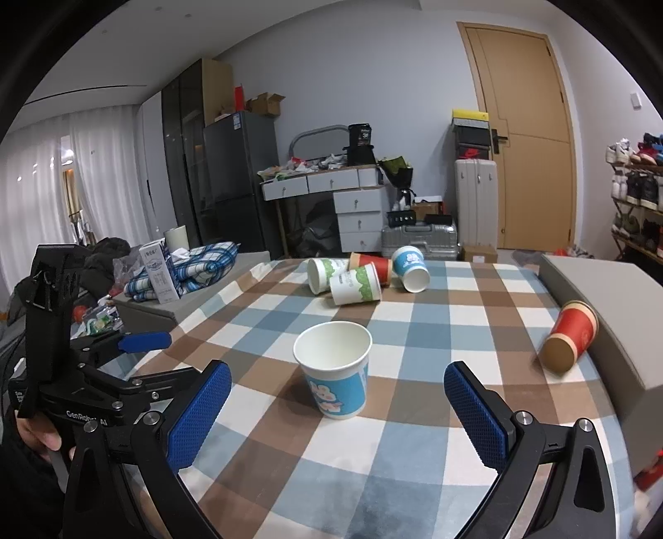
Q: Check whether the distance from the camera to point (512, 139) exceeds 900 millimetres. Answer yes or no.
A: Yes.
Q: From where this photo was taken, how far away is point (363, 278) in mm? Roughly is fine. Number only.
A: 418
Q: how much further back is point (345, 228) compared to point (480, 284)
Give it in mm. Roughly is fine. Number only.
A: 1363
